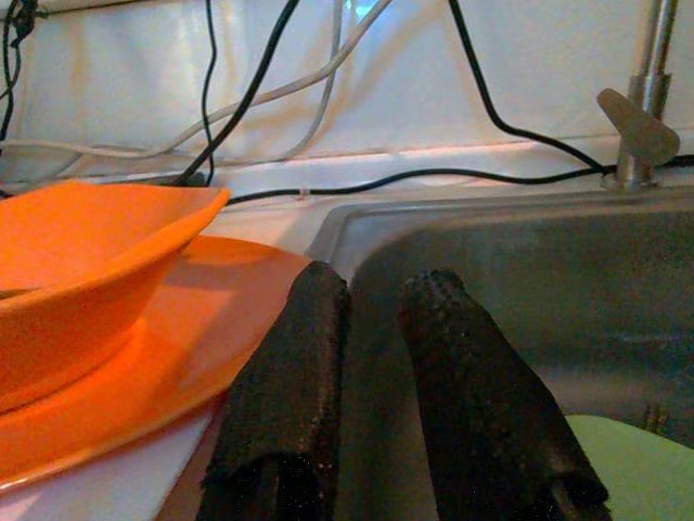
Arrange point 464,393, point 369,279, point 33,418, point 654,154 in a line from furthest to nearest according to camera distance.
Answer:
point 654,154 → point 369,279 → point 33,418 → point 464,393

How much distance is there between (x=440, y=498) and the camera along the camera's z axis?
7.0cm

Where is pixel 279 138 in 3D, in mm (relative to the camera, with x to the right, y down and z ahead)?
(-69, -117, 433)

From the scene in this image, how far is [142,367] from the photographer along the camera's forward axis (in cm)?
17.5

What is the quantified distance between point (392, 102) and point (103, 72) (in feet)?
0.955

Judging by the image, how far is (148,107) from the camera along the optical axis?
17.14 inches

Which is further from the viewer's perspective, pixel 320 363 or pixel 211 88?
pixel 211 88

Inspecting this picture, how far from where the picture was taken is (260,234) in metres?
0.348

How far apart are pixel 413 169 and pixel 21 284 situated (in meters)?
0.323

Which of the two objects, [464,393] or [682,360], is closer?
[464,393]

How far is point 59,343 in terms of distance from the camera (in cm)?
13.6

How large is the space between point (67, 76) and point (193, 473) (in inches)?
18.25

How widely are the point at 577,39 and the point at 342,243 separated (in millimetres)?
273

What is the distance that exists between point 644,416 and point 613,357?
1.92 inches

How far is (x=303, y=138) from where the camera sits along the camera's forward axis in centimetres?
43.1

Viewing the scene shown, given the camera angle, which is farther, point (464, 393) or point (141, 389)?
point (141, 389)

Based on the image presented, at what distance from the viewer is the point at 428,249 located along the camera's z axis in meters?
0.331

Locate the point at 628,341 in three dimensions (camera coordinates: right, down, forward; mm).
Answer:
(237, 73, 361)

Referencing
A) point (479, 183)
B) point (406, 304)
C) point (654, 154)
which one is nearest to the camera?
point (406, 304)

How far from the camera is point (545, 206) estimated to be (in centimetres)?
34.4

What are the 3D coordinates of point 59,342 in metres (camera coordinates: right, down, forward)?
(-0.091, 0.028, 0.135)

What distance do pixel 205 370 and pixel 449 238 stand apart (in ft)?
0.727

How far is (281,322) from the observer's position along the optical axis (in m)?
0.076
